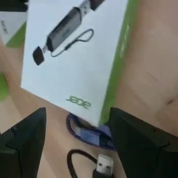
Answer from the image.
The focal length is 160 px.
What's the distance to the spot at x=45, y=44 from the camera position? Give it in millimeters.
126 millimeters
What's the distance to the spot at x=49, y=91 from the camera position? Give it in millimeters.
131 millimeters
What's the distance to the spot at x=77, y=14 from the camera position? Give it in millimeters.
109 millimeters
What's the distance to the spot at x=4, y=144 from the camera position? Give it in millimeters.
56 millimeters
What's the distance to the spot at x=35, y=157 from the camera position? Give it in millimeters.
77 millimeters
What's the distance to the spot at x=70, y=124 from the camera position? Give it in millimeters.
147 millimeters
